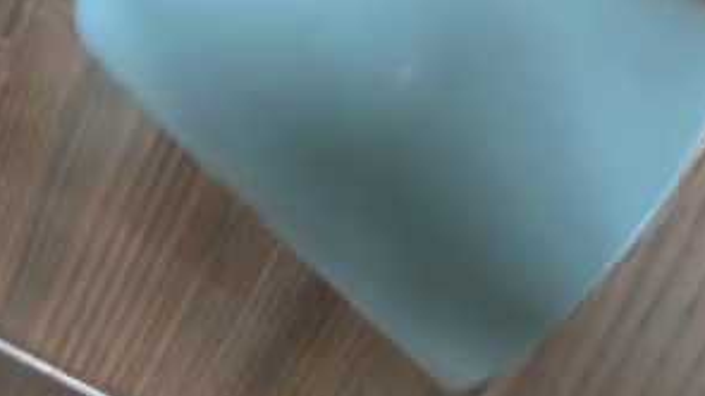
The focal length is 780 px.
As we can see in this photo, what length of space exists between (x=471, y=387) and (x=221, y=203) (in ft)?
0.257

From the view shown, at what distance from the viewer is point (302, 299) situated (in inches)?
7.52

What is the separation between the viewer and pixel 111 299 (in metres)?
0.194

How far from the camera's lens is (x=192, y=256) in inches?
7.41

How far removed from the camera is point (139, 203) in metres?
0.184

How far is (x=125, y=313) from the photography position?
7.68 inches

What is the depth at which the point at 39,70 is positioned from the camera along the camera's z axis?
0.174 m

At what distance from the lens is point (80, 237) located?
18.8 cm

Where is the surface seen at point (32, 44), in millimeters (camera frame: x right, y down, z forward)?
(-70, -34, 172)

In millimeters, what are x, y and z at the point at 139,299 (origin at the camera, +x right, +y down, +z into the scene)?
(-52, 25, 194)

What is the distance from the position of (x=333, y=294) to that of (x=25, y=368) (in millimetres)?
84

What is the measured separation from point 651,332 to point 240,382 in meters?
0.104

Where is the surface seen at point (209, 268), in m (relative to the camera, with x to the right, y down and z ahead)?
(-0.035, 0.017, 0.189)

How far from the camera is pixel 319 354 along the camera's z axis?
0.644ft

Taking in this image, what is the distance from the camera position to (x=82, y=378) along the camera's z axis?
0.666ft
